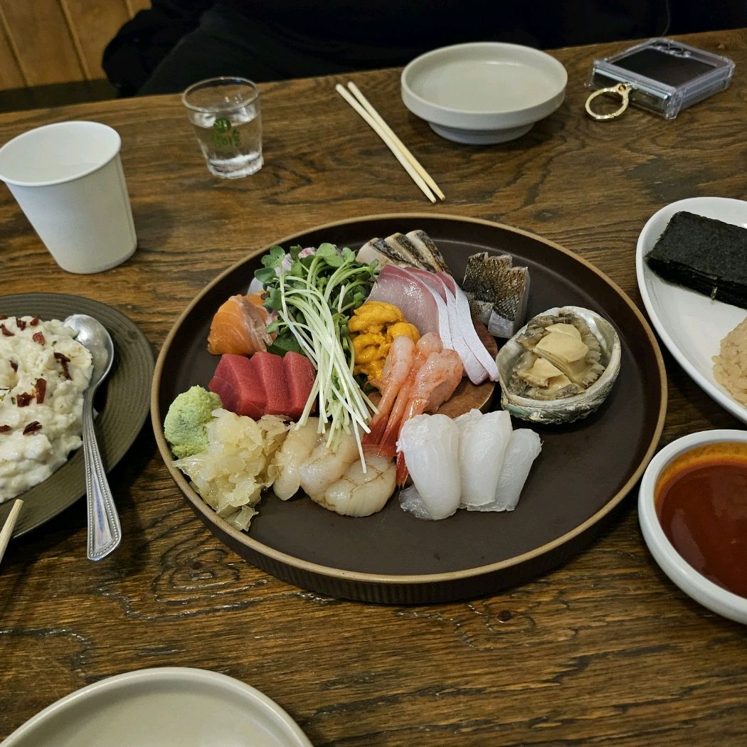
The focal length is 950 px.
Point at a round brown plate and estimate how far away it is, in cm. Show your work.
Position in the image: (464, 536)
Opposite edges: (184, 494), (662, 401)
Size in pixels = sqrt((662 - 184)**2 + (494 - 401)**2) = 487 px
True size ~ 25.3 cm
Depth = focal length * true size / size in pixels = 950 * 25.3 / 487 = 49.4 cm
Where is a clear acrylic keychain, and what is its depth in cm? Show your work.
Position in the image: (657, 77)
Opposite edges: (589, 87), (734, 65)
Size in pixels = sqrt((734 - 589)**2 + (87 - 65)**2) = 147 px
True size ~ 11.8 cm
Depth = focal length * true size / size in pixels = 950 * 11.8 / 147 = 76.3 cm
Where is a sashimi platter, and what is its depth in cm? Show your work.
Position in the image: (409, 405)
Opposite edges: (155, 416), (663, 398)
Size in pixels = sqrt((663 - 155)**2 + (416 - 398)**2) = 508 px
True size ~ 27.9 cm
Depth = focal length * true size / size in pixels = 950 * 27.9 / 508 = 52.2 cm
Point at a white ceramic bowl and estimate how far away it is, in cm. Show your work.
Position in the image: (483, 89)
Opposite edges: (403, 92), (564, 87)
Size in pixels = sqrt((564 - 403)**2 + (92 - 87)**2) = 161 px
True size ~ 12.9 cm
Depth = focal length * true size / size in pixels = 950 * 12.9 / 161 = 76.1 cm
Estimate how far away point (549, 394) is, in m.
0.52
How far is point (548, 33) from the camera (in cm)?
100.7
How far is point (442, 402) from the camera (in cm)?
53.7
